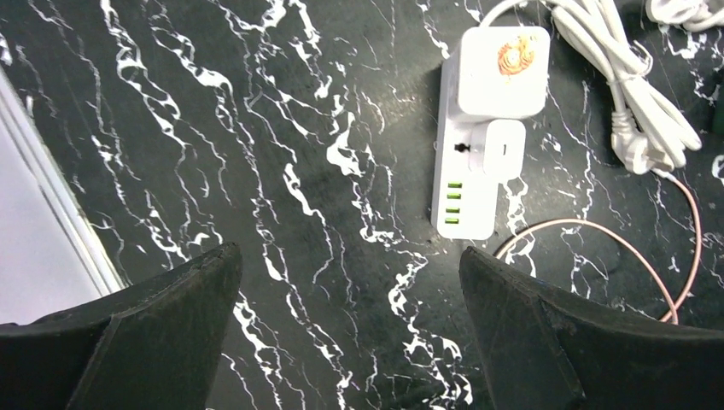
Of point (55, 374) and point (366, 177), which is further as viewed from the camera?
point (366, 177)

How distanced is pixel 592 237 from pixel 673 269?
85 millimetres

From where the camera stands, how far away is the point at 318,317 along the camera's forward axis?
0.37m

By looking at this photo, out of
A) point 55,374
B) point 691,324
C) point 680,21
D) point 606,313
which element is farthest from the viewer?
point 691,324

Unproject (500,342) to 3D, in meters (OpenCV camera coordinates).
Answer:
(0.043, 0.040, 0.109)

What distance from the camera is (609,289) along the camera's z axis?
35.4cm

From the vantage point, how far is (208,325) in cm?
11.7

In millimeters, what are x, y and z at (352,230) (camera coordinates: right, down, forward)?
(-3, 21, 355)

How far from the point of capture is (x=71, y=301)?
15.01 inches

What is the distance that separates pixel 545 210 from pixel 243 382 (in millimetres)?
349

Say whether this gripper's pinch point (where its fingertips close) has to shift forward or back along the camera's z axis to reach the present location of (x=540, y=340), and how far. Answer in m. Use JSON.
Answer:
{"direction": "back", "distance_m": 0.064}

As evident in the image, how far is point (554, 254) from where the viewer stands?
351 mm

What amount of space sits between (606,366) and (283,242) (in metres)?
0.32

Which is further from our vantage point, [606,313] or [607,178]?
[607,178]

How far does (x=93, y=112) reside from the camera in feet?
1.13

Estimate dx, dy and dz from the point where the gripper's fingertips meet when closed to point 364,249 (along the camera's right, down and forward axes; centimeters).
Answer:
(1.2, 2.2, 20.8)

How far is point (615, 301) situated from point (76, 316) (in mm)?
425

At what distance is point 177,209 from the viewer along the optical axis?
1.173 feet

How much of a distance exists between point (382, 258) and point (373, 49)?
19.2 centimetres

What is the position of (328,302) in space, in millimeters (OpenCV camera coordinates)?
(-27, 94, 368)

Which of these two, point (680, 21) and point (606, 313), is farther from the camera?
point (680, 21)

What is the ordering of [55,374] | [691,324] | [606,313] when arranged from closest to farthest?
1. [55,374]
2. [606,313]
3. [691,324]

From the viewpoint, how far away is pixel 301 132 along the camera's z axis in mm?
341

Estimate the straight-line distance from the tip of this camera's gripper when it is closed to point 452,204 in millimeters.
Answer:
189

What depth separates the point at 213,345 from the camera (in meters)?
0.12

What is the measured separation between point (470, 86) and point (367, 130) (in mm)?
115

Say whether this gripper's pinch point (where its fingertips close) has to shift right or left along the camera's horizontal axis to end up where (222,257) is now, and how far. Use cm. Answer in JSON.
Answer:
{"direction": "left", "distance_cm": 4.4}
